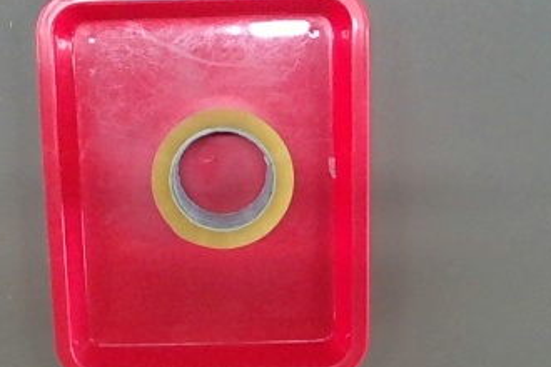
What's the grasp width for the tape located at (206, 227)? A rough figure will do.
roughly 11 centimeters
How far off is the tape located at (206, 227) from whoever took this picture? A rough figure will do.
roughly 51 centimeters
